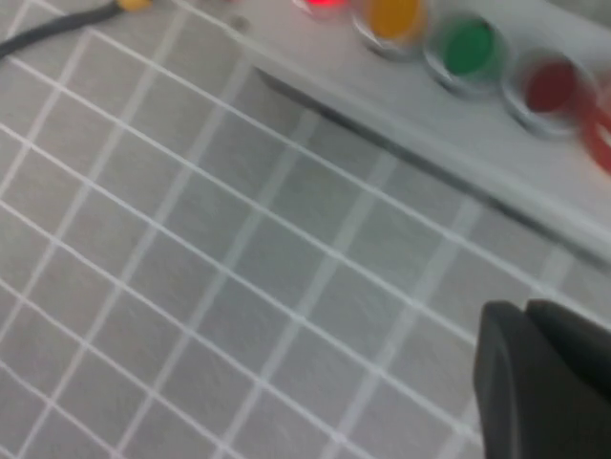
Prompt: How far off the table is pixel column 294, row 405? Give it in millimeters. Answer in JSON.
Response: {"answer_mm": 0}

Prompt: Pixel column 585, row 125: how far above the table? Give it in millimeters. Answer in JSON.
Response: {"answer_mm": 81}

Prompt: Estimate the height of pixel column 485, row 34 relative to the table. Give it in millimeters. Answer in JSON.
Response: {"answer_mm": 80}

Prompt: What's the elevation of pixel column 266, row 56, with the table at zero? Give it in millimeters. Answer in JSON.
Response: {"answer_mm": 65}

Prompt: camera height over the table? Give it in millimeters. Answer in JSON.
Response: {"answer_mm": 308}

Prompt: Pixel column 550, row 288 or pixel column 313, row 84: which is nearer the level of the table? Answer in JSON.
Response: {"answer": "pixel column 550, row 288"}

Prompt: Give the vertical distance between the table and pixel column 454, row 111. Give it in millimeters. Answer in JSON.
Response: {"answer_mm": 66}

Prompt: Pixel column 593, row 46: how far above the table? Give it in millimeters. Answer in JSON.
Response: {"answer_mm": 71}

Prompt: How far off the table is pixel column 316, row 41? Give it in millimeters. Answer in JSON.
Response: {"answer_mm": 66}

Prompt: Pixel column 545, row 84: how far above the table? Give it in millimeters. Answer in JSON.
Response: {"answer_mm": 78}

